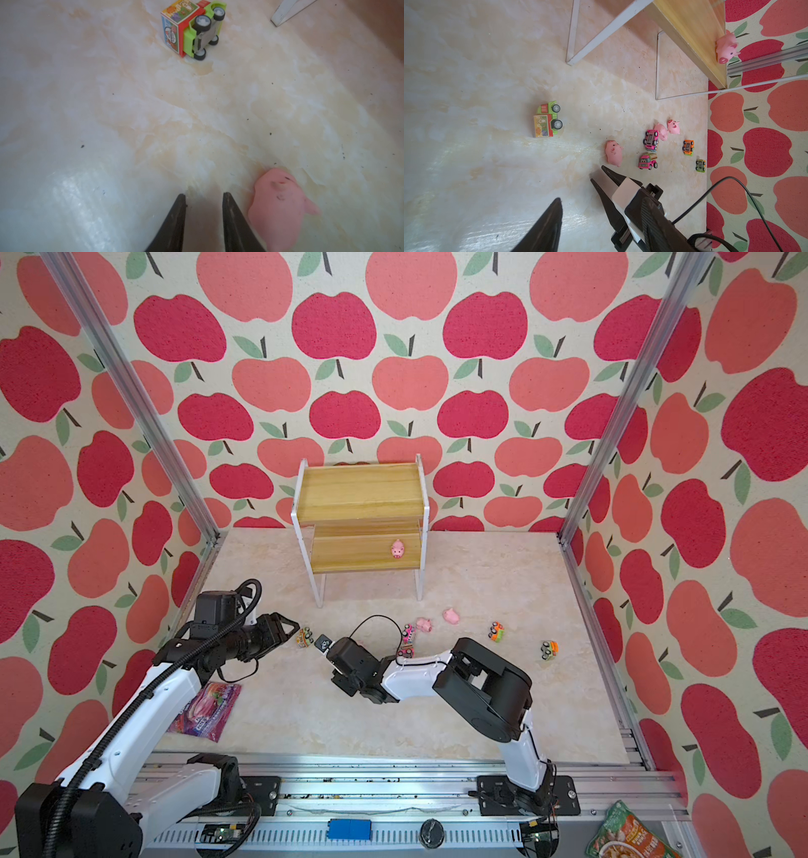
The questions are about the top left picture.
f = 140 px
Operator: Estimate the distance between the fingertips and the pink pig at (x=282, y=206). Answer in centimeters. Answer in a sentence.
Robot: From the end effector fingertips to the pink pig at (x=282, y=206) it is 5.1 cm.
